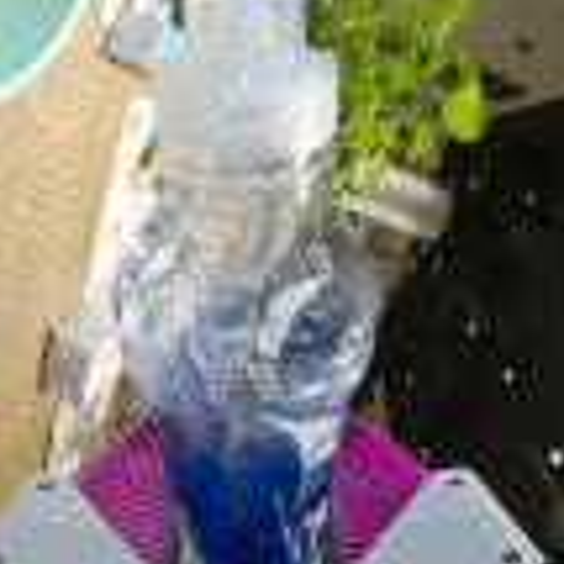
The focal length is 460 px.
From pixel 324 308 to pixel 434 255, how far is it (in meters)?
5.89

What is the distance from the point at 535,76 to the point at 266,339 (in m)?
3.56

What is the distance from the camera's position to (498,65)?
2.92 metres

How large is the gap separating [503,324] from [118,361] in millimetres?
4169

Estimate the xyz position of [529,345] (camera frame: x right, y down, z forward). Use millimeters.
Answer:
(2083, 580, 3452)

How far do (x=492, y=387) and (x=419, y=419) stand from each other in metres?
1.43

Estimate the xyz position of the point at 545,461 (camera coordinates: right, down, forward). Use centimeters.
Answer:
(198.9, 140.2, 284.3)

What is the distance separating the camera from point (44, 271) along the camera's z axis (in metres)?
0.34

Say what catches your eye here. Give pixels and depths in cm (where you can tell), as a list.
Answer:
- clear plastic water bottle [239,276]
- small potted green plant [397,55]: 35.7 cm

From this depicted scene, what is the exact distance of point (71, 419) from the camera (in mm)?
522

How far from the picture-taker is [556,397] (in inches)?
115.94

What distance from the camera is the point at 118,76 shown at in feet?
1.06

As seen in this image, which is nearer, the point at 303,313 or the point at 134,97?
the point at 303,313

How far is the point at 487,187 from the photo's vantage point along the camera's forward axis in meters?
4.68

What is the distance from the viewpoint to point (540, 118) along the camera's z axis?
360.8 centimetres

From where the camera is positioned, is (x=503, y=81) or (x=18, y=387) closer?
(x=18, y=387)

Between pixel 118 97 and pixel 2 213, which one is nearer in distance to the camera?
pixel 2 213

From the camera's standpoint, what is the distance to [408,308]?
20.959 ft
